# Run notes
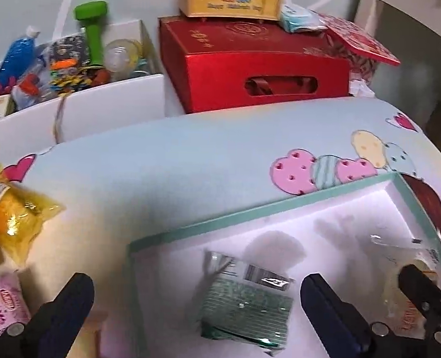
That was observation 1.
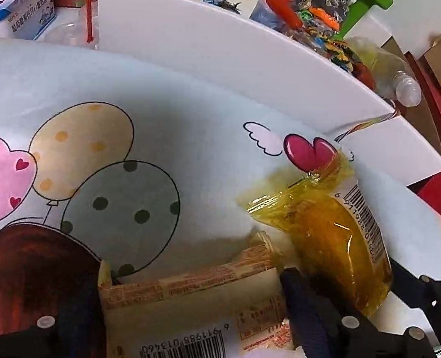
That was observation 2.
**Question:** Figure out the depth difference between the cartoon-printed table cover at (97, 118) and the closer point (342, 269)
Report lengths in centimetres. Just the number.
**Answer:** 2.1

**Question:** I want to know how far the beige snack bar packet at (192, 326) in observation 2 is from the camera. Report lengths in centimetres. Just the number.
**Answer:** 8.0

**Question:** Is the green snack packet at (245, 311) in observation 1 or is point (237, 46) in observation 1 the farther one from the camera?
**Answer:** point (237, 46) in observation 1

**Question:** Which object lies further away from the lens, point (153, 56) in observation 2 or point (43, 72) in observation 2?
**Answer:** point (153, 56) in observation 2

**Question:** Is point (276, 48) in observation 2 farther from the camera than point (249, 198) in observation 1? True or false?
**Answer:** False

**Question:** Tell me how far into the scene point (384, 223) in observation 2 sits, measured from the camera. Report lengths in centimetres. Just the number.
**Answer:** 19.2

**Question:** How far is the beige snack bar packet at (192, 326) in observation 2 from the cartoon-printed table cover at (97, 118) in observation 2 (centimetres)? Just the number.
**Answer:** 12.1

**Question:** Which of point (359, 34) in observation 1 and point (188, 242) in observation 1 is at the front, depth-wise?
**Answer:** point (188, 242) in observation 1

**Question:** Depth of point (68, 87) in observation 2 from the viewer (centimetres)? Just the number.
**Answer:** 13.6

